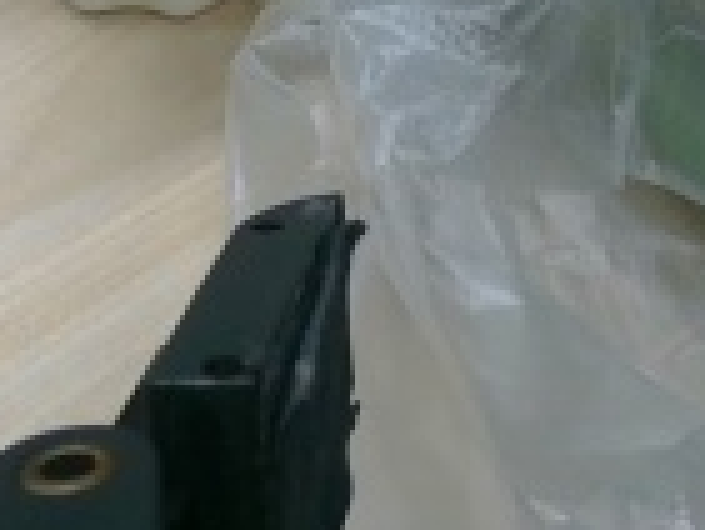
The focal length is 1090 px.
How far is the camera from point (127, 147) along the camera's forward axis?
0.224 m

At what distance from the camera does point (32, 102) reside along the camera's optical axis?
0.765ft

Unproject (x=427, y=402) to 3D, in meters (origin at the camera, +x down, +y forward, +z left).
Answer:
(0.022, 0.179, -0.013)

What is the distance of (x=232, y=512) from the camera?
7.6 centimetres

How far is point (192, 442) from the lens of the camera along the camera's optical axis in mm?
74

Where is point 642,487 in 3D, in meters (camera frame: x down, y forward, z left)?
(0.034, 0.163, -0.044)

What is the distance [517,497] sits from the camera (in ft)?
0.540

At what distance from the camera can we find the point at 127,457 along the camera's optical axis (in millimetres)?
70

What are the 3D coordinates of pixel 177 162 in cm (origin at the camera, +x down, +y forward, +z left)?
(-2.1, 22.1, 3.4)

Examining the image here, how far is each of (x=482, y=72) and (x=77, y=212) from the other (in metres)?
0.085

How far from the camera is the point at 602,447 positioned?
0.167 meters

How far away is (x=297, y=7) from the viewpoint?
0.691 ft

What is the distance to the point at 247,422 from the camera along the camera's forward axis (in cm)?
7.4
